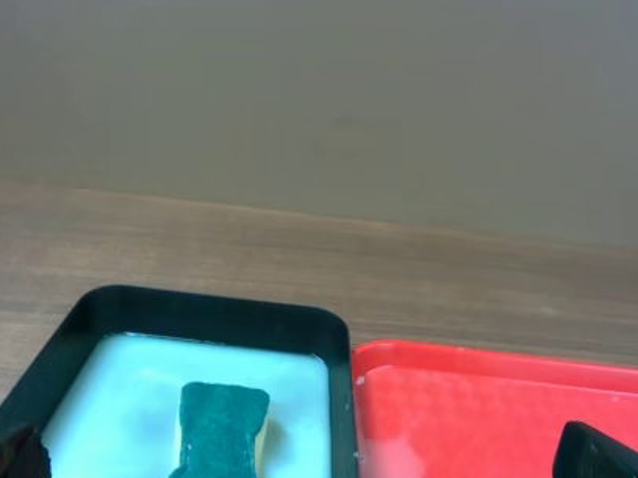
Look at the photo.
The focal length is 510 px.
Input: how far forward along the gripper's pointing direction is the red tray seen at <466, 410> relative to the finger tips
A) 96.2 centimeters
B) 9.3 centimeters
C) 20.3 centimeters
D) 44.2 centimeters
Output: C)
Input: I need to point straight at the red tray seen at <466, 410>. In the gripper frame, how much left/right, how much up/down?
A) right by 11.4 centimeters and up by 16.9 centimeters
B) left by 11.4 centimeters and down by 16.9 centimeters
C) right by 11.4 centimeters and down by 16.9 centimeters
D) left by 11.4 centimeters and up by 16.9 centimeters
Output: C)
